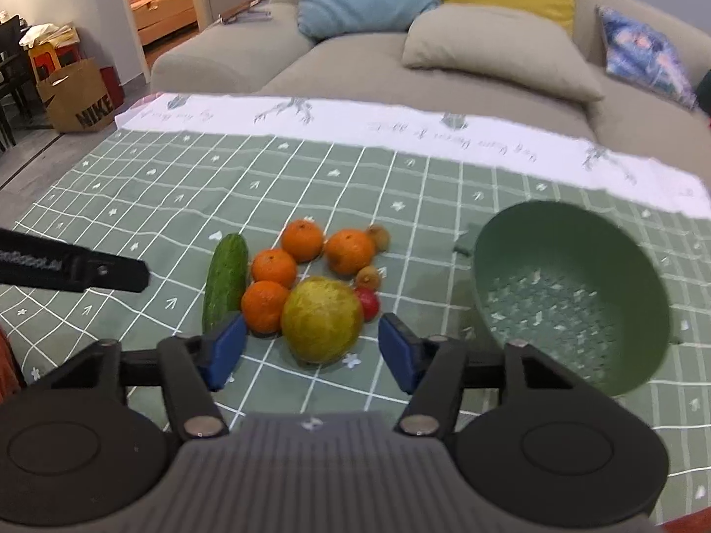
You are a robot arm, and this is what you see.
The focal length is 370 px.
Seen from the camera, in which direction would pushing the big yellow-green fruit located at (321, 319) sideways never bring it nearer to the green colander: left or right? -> left
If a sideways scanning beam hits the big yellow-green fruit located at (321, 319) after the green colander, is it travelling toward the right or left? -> left
